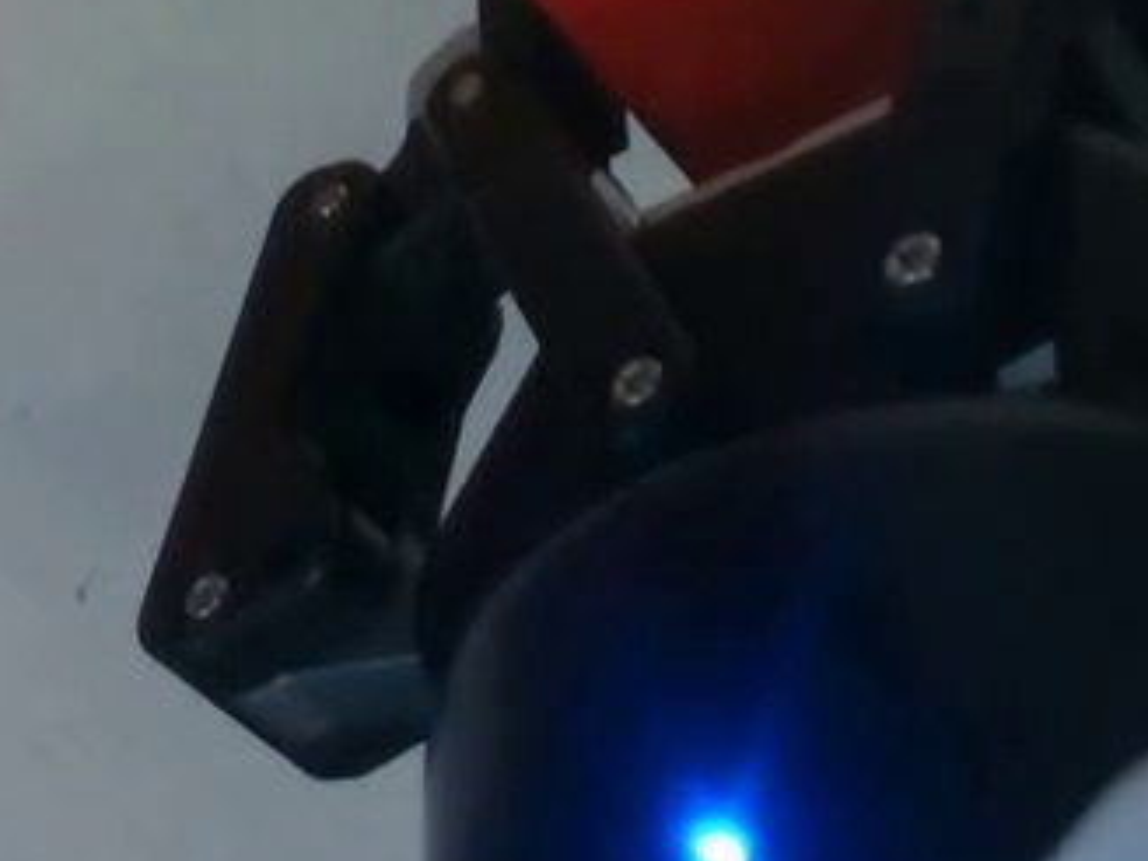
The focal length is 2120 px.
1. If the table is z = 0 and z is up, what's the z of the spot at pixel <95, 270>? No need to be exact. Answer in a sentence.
Relative to the table, the height of the spot at pixel <95, 270> is 0 millimeters.
